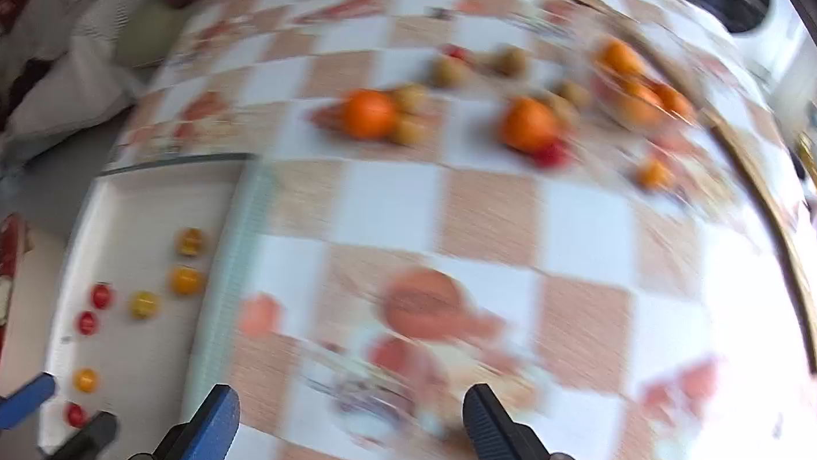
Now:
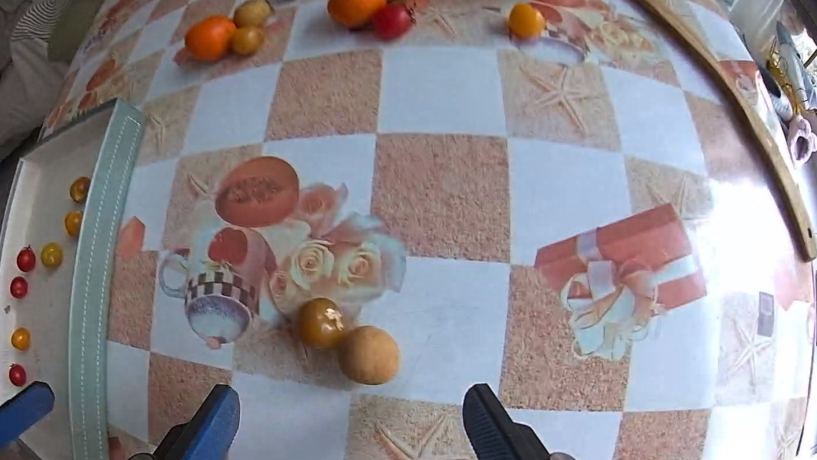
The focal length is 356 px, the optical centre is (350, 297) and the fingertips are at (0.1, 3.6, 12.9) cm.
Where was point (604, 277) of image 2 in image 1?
[681, 407]
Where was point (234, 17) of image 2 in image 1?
[393, 99]
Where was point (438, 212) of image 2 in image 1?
[580, 351]
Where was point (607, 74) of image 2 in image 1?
[704, 233]
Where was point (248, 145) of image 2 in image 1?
[411, 251]
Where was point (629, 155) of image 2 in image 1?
[712, 309]
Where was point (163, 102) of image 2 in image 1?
[298, 168]
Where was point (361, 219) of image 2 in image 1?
[521, 350]
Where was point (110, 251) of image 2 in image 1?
[233, 325]
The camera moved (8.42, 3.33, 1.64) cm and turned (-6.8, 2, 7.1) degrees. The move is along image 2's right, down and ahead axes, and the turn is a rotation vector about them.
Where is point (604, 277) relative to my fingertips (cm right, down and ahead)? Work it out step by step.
In image 1: (681, 407)
Lens distortion: too large to triangulate
Depth by eye ≈ 13.2 cm
Right of the camera ≈ 11.6 cm
Down from the camera ≈ -0.9 cm
From the fingertips = (right, down, depth) − fingertips = (11.6, -0.9, 13.2) − (0.1, 3.6, 12.9) = (11.5, -4.5, 0.3) cm
Would the fingertips close on that exact spot? no
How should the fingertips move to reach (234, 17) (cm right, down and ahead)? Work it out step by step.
In image 1: (393, 99)
Lens distortion: too large to triangulate
Depth by eye ≈ 18.2 cm
Right of the camera ≈ -8.1 cm
Down from the camera ≈ -19.6 cm
From the fingertips = (right, down, depth) − fingertips = (-8.1, -19.6, 18.2) − (0.1, 3.6, 12.9) = (-8.2, -23.2, 5.3) cm
Would the fingertips close on that exact spot? no
